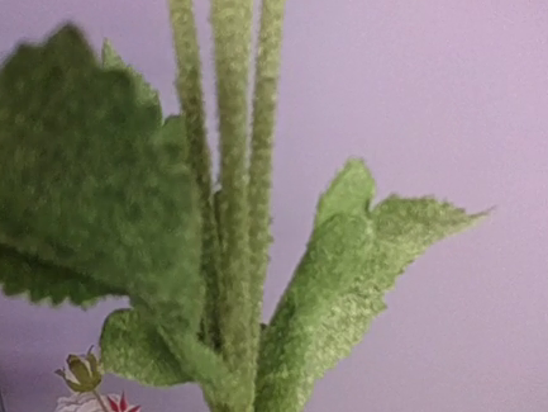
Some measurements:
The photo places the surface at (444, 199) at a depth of 0.479 metres.
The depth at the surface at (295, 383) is 0.076 metres.
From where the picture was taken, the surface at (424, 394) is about 0.529 metres away.
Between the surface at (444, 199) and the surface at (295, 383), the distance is 0.450 metres.
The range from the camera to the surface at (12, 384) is 0.411 metres.
